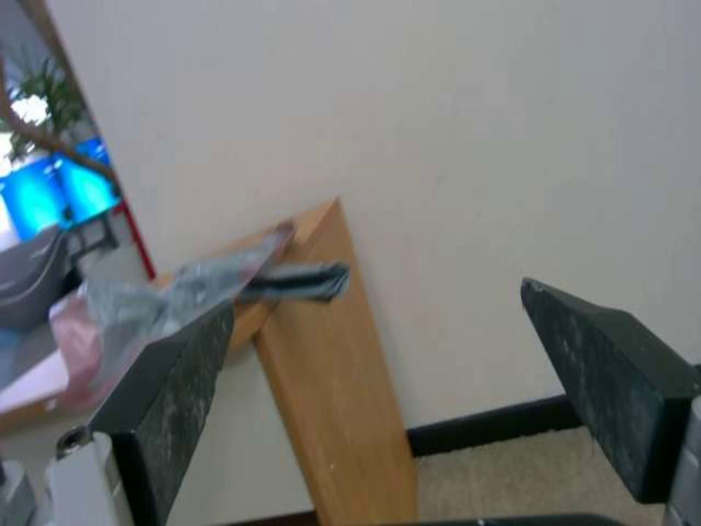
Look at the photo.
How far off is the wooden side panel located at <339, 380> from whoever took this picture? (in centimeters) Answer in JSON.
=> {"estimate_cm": 43.0}
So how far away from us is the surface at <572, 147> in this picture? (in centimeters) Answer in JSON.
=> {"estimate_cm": 54.0}
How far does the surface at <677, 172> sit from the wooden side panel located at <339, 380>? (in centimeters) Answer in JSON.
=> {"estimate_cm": 54.8}
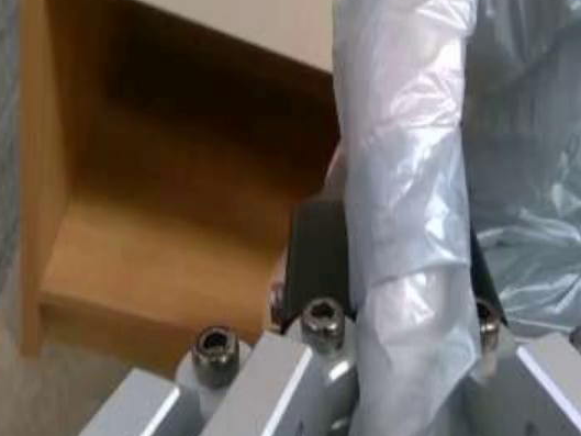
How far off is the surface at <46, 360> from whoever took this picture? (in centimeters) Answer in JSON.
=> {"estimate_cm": 45.3}
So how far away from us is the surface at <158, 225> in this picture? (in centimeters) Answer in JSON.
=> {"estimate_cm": 47.9}
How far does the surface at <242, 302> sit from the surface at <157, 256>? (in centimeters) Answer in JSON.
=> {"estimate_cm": 7.7}
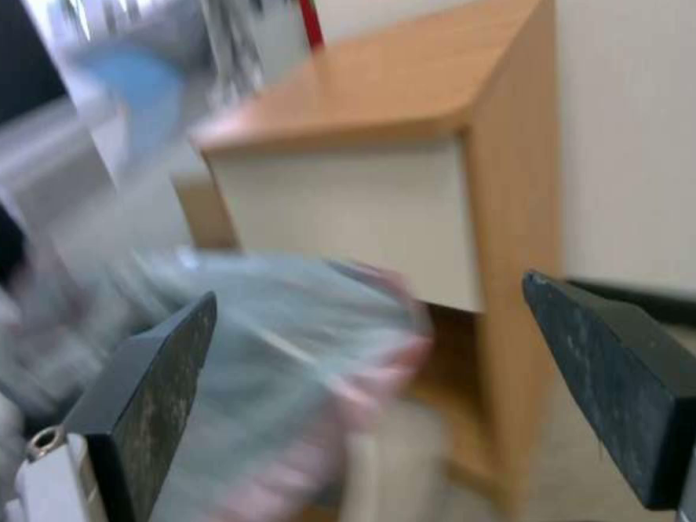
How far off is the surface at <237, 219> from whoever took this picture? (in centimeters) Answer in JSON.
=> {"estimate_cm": 57.9}
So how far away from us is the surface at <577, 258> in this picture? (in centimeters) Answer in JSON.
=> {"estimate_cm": 69.3}
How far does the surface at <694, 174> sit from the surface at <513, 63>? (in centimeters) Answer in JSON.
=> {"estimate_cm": 37.0}
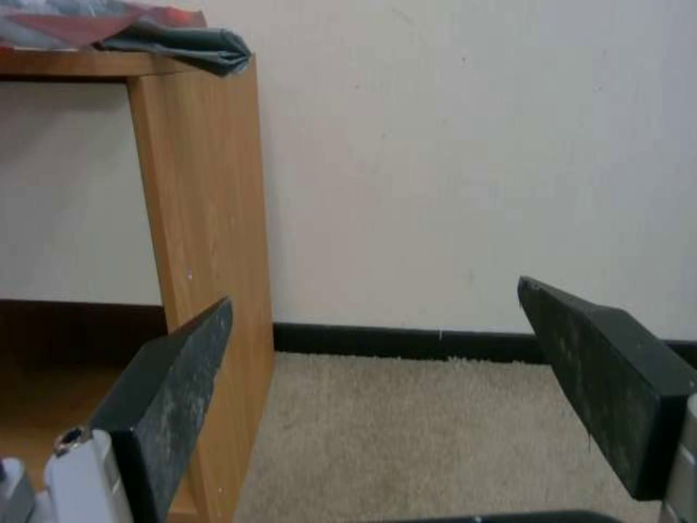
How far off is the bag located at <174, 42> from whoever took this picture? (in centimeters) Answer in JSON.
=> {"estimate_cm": 27.4}
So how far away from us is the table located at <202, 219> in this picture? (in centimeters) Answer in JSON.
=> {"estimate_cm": 37.9}
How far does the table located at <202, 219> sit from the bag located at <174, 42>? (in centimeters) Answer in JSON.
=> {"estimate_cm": 14.2}
